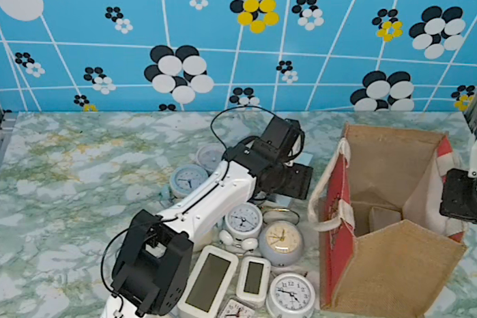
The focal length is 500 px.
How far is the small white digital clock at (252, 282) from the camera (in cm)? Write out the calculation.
Actual span ≈ 9.4 cm
Edge pixels: (249, 307), (256, 256)
Span in the image = √((256 − 249)² + (307 − 256)²) = 51 px
Depth = focal length × actual span / span in the image = 500 × 9.4 / 51 = 92.2 cm
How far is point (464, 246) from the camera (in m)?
0.724
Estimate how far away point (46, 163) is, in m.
1.145
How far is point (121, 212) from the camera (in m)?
1.057
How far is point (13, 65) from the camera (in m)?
1.155
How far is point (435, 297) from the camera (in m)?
0.836
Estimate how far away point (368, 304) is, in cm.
89.6
